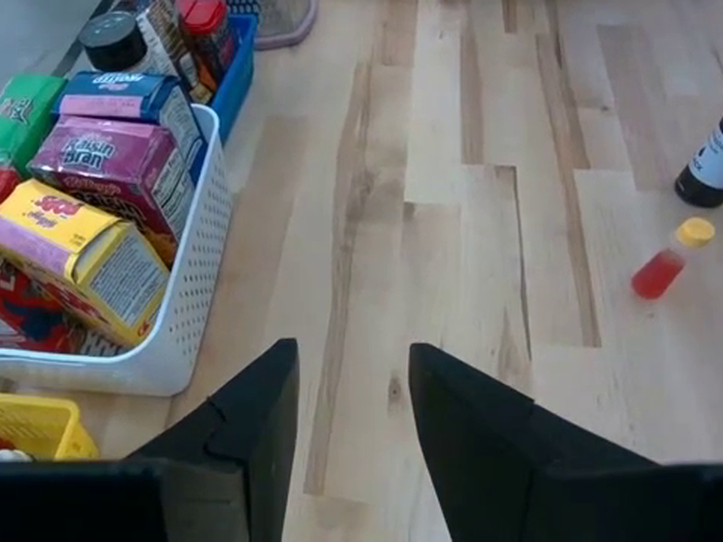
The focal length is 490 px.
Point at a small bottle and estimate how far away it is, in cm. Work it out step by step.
Pixel: (655, 276)
Endpoints: (638, 295), (707, 221)
Apparent span = sqrt((707 - 638)^2 + (295 - 221)^2) = 101 px
Real span ≈ 6.4 cm
Distance = focal length * real span / apparent span = 490 * 6.4 / 101 = 31.0 cm
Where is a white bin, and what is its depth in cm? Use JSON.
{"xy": [149, 371], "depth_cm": 26.6}
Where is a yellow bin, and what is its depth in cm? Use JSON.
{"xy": [32, 420], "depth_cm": 27.7}
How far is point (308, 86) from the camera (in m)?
0.472
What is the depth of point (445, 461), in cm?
8.5
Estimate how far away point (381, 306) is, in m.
0.339
